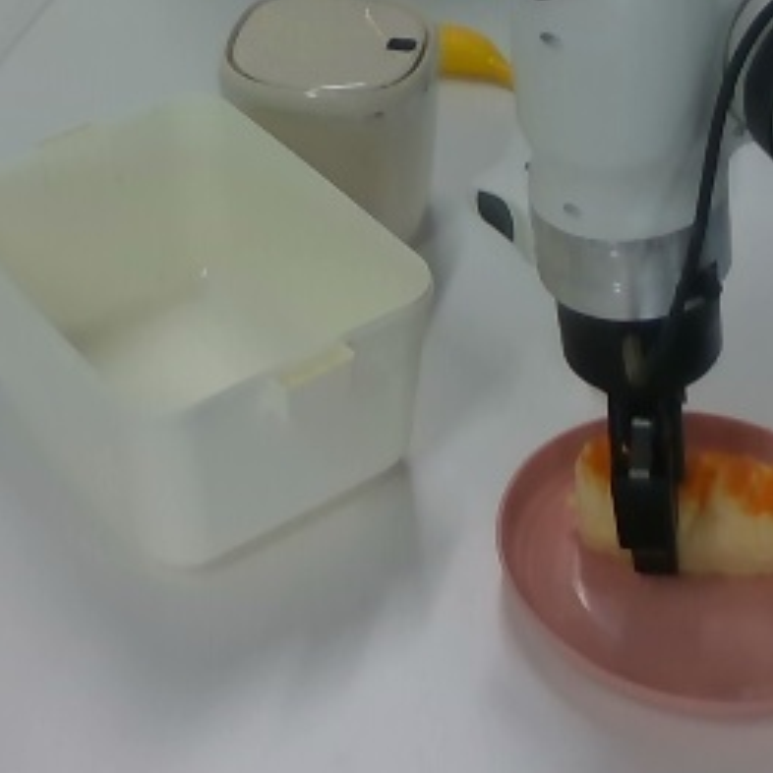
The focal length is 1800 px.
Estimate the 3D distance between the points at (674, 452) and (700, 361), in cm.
5.9
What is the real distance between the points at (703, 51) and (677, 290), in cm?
11.7
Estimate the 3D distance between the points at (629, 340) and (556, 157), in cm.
11.3
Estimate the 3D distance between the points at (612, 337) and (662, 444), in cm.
6.9
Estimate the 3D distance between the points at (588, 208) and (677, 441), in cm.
16.0
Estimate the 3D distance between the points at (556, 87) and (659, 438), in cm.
20.6
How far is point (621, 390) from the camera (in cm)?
83.8
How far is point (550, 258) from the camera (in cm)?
80.7
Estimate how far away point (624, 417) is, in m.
0.847
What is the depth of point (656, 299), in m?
0.791
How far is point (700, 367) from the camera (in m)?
0.833
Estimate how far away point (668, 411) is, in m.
0.866
